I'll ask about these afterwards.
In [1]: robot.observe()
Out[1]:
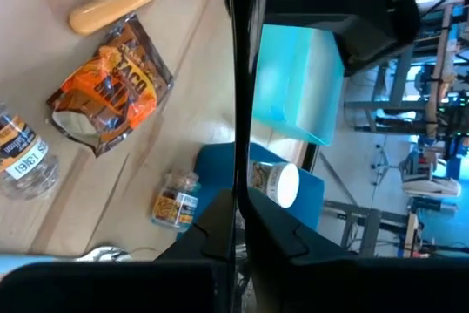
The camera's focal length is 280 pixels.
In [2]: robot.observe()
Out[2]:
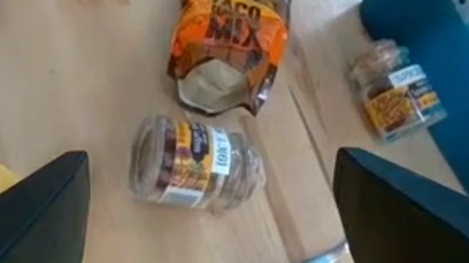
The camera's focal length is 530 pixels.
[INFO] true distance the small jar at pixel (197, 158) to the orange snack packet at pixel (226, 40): 3 inches
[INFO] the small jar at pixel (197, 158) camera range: 9 inches
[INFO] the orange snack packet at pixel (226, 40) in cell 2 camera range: 11 inches
